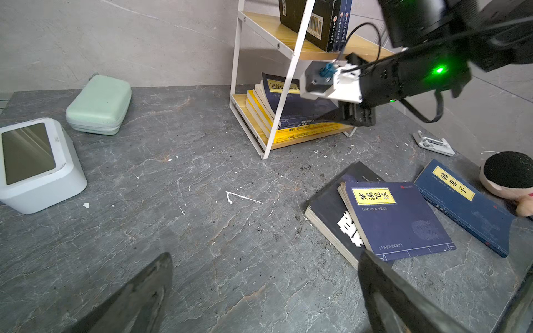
Would a gripper starting at the left edge of the image have more or less risk of hitting the pale green case at (x=97, y=110) than one at the right edge? more
Starting from the centre of the picture, which direction leads away from the pale green case at (x=97, y=110), right or left? right
If a conveyor moved the larger black book at (x=321, y=29) sideways until it reached the gripper, would it carry the larger black book at (x=321, y=29) left or right in the camera image? left
